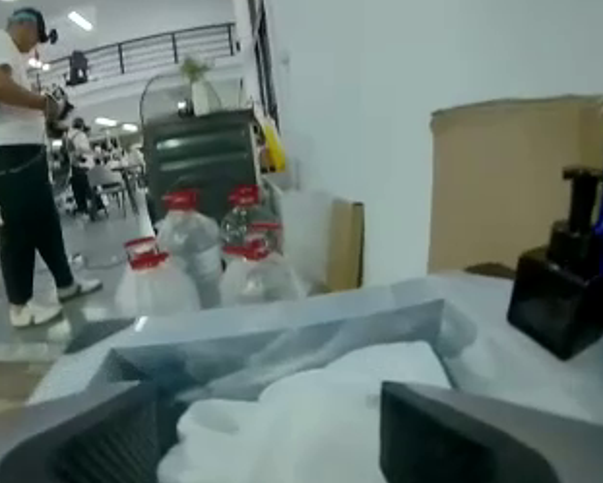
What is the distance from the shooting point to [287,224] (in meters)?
1.102

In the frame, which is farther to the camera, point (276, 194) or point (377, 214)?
point (276, 194)

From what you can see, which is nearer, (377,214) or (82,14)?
(377,214)

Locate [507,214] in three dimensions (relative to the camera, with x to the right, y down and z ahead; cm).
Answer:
(27.4, -3.5, 35.5)

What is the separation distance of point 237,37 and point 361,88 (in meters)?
5.416

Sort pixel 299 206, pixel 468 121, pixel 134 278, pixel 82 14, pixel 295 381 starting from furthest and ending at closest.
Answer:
pixel 82 14 → pixel 299 206 → pixel 134 278 → pixel 468 121 → pixel 295 381

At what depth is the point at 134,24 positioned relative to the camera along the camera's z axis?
14.870ft

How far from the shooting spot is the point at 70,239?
261.1 cm

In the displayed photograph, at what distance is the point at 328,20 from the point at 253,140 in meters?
0.552

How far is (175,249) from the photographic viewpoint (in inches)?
39.89

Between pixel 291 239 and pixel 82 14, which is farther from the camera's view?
pixel 82 14

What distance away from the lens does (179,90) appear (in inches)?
207.39

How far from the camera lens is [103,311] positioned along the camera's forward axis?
50.22 inches

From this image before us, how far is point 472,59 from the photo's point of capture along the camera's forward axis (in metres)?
0.377

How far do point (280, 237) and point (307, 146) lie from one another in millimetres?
759

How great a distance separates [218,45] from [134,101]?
2.097m

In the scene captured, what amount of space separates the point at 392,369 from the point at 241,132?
113.4 cm

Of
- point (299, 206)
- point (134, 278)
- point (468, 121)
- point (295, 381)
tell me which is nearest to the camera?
point (295, 381)

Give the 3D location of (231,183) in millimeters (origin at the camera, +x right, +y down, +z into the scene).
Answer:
(-297, -252, 1211)

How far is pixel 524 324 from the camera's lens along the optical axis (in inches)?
8.39

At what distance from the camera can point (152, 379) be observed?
0.808 ft

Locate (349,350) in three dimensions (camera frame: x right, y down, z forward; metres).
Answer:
(0.049, 0.106, 0.277)

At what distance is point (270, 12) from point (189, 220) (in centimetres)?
168.8
